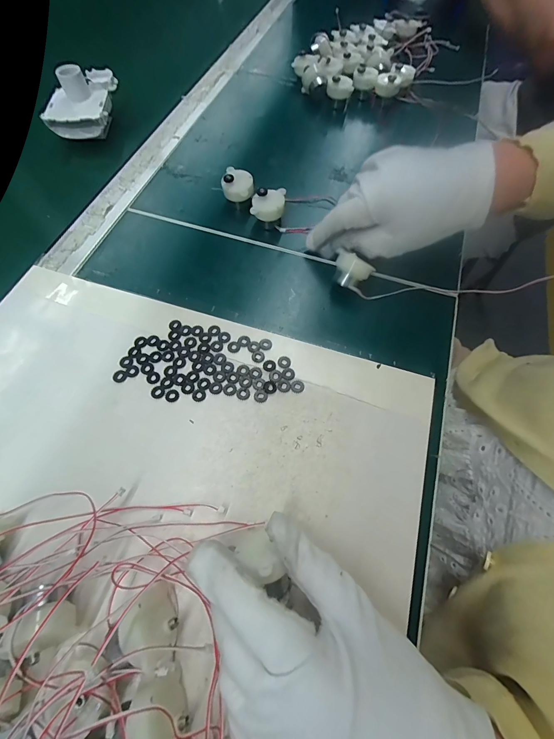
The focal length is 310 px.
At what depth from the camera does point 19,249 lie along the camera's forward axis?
74.7cm

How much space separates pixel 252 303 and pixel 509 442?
234 millimetres

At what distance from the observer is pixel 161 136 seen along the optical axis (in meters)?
0.384

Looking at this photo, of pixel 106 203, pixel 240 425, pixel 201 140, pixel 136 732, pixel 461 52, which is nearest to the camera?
pixel 136 732

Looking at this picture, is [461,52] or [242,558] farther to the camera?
[461,52]

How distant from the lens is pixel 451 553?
0.888ft

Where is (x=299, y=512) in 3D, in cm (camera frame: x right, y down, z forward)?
(1.5, 9.7, 21.3)

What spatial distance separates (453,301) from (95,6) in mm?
1242

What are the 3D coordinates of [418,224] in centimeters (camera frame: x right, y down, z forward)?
(11.4, -11.7, 25.3)

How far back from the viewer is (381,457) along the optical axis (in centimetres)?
22.8

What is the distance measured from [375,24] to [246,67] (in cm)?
19.9

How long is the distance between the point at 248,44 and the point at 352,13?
0.941 feet

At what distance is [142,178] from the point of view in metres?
0.352

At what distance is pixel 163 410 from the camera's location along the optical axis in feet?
0.795

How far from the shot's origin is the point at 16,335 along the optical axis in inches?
10.33

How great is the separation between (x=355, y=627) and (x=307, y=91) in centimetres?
56.1

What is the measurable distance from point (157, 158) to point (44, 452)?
13.38 inches

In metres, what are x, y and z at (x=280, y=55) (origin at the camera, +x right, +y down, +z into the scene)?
(0.005, -0.479, 0.477)

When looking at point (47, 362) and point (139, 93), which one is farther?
point (139, 93)

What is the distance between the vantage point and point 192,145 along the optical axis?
0.382 meters

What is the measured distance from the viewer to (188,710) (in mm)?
167

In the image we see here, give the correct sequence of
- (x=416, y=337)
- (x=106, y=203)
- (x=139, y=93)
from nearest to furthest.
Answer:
(x=416, y=337), (x=106, y=203), (x=139, y=93)

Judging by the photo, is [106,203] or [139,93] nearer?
[106,203]
